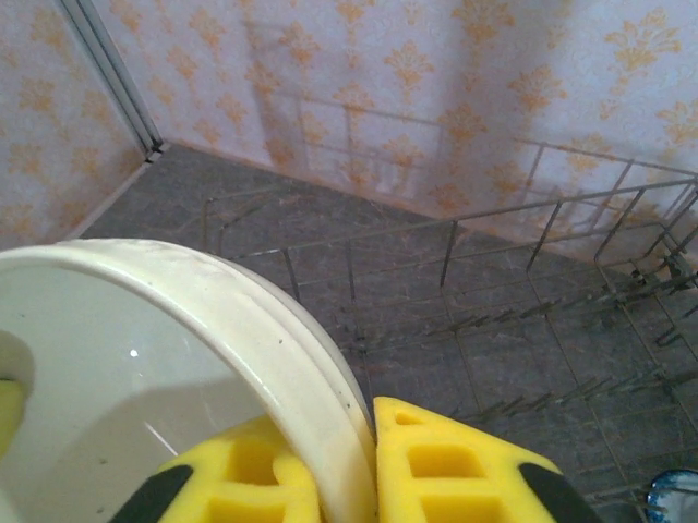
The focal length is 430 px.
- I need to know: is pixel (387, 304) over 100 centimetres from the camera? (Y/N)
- N
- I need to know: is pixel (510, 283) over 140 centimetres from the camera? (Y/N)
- N
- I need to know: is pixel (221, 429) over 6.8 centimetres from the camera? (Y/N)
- Y
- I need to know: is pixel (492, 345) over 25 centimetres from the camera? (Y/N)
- Y
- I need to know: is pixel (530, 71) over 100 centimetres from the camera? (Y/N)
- N
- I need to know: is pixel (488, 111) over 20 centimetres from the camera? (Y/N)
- Y
